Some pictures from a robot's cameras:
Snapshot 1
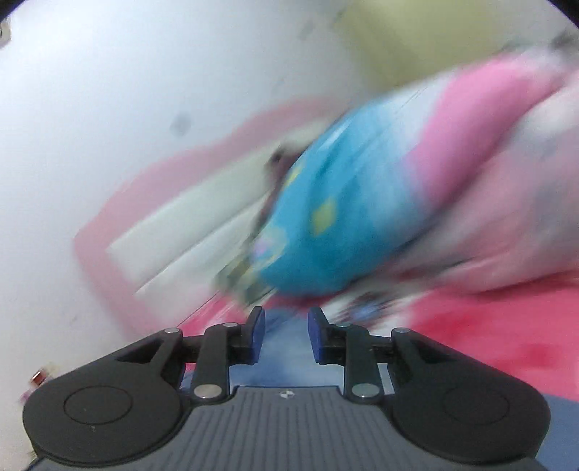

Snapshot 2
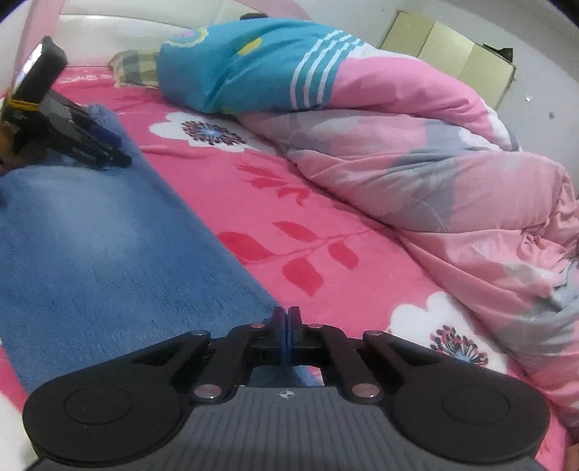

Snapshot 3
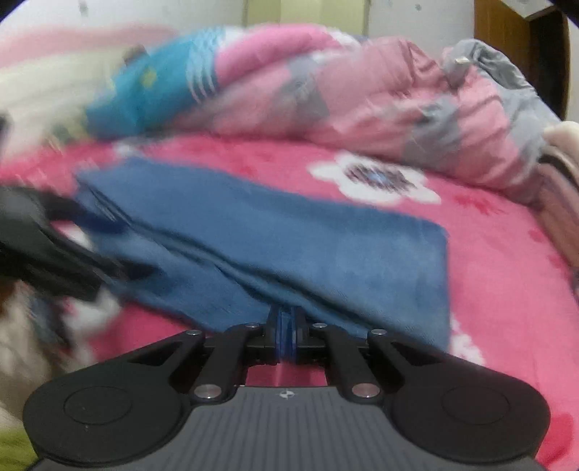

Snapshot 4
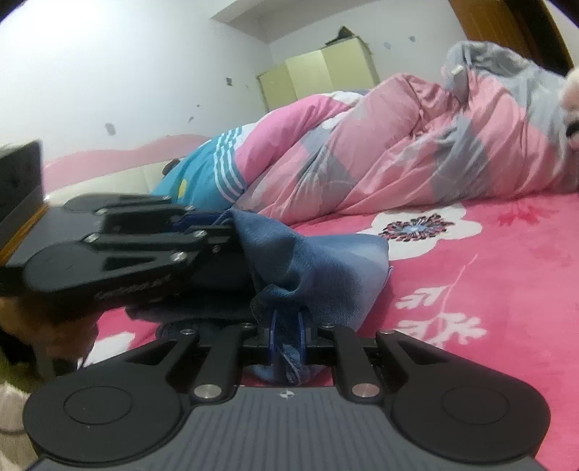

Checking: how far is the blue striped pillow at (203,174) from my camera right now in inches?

29.4

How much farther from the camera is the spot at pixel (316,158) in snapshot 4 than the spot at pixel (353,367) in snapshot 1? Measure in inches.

21.2

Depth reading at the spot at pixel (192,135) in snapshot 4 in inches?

62.3

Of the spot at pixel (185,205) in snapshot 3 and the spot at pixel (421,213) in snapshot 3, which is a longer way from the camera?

spot at pixel (421,213) in snapshot 3

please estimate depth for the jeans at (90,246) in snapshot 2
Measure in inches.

7.1

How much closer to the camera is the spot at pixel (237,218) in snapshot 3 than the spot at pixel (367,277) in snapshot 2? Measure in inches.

2.7

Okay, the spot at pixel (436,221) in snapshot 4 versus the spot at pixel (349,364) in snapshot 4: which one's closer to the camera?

spot at pixel (349,364) in snapshot 4

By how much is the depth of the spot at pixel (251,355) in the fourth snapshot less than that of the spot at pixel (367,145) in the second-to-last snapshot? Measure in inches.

17.7

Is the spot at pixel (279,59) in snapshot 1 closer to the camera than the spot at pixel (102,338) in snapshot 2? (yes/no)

no

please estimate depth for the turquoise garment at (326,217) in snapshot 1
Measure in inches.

20.5

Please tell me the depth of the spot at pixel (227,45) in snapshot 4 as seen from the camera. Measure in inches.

73.5

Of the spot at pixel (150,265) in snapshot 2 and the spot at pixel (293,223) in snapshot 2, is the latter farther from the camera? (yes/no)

yes

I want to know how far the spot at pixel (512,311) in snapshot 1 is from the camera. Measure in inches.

12.5

